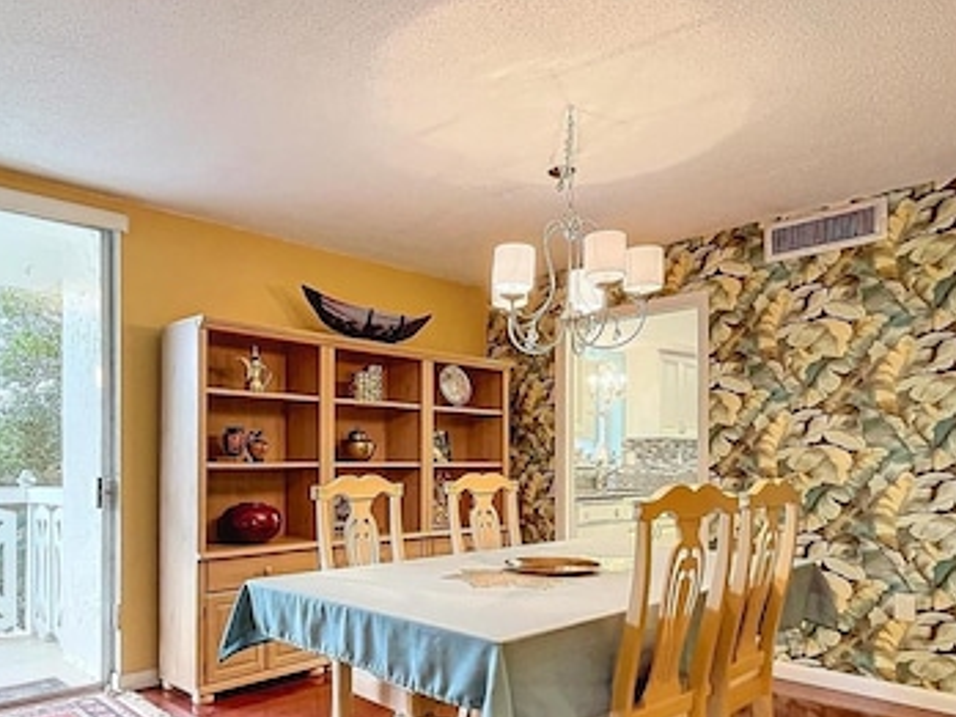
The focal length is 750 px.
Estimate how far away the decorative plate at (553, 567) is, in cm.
260.9
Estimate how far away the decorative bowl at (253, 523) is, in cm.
393.1
